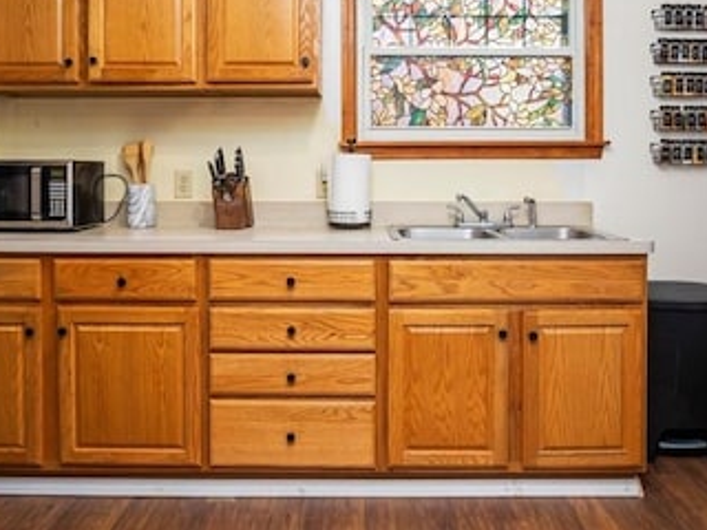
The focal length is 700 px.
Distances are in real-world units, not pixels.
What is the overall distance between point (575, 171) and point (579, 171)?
0.7 inches

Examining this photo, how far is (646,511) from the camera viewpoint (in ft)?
7.96

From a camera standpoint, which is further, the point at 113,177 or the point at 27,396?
the point at 113,177

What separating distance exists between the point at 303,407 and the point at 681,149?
1.90 meters

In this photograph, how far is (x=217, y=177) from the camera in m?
2.76

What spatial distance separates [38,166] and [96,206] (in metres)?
0.32

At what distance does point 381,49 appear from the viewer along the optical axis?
2921 mm

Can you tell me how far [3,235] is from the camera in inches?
97.3

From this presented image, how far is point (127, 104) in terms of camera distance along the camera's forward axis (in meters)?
2.92

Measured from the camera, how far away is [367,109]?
2.94m

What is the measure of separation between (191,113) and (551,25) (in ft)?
5.21

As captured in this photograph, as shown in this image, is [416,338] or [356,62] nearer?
[416,338]

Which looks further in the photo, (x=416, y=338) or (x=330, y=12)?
(x=330, y=12)

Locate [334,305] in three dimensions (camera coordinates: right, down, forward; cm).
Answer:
(-6, 13, 241)

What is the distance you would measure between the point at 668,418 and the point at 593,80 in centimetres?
138

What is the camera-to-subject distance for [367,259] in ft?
7.85

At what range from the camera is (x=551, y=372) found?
2.42 metres

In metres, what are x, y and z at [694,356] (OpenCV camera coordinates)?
(1.31, 0.34, 2.73)

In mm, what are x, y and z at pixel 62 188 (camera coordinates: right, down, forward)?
(-1045, -280, 2516)

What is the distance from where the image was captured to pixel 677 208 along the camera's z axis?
3.00 metres

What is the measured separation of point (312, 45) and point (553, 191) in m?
1.20
